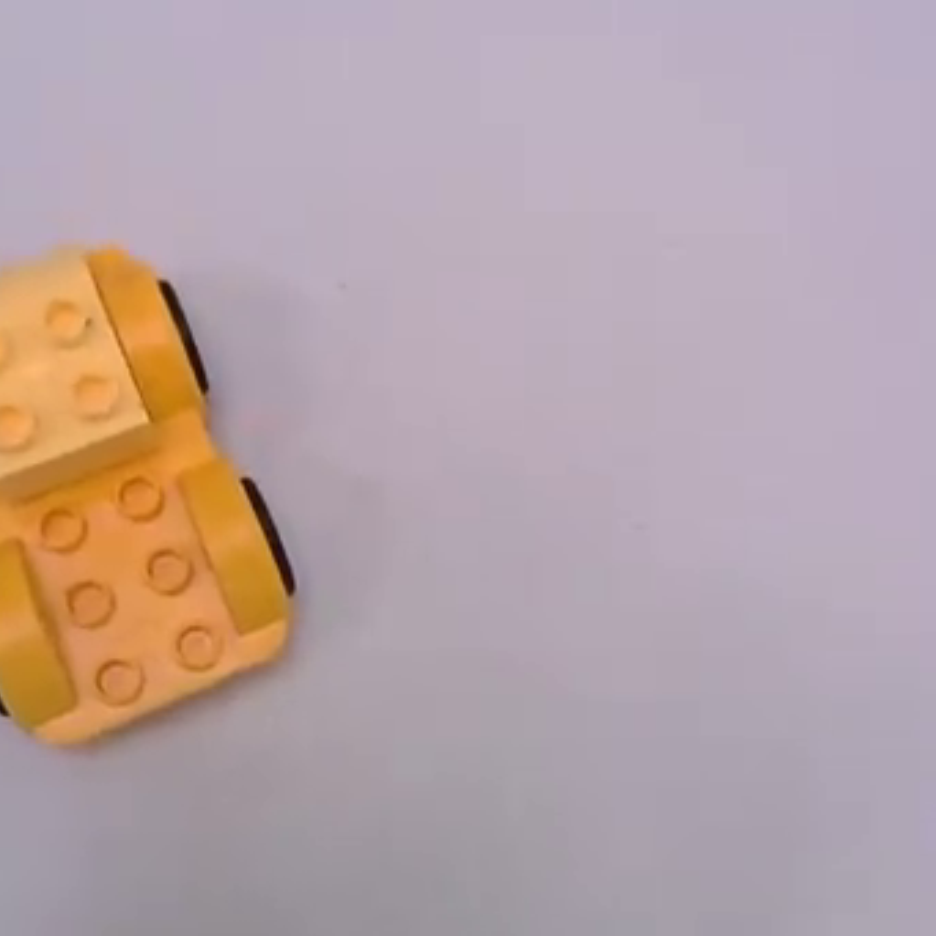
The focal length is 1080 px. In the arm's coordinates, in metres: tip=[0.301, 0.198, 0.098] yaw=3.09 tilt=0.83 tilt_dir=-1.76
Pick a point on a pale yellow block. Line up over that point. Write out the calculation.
Pale yellow block: pixel (39, 371)
Where the gripper would land: (354, 803)
Gap right in the image ~ -0.063 m
Gap up in the image ~ 0.075 m
Image right, in the arm's axes = (cos(yaw), sin(yaw)) = (cos(3.09), sin(3.09)) = (-0.999, 0.052)
Image up, in the arm's axes = (-sin(yaw), cos(yaw)) = (-0.052, -0.999)
Move = gap right * image right + gap up * image up = -0.063 * (-0.999, 0.052) + 0.075 * (-0.052, -0.999) = (0.059, -0.078) m
Target = tip + move = (0.301, 0.198) + (0.059, -0.078) = (0.360, 0.120) m
Distance to move = sqrt(0.059**2 + (-0.078)**2) = 0.098 m
Lined up before the move (within 0.02 m)? 0.098 >= 0.02, so no
